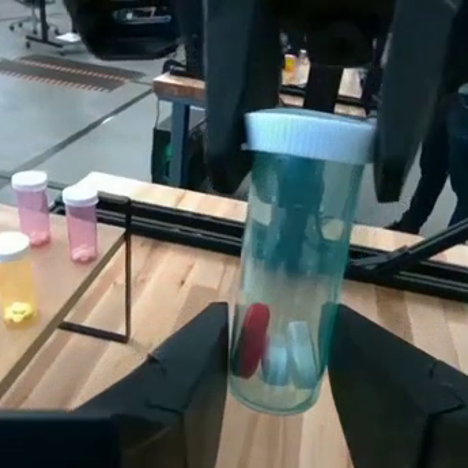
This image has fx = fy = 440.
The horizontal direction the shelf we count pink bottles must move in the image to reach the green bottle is right.
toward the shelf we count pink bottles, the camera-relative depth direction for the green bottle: farther
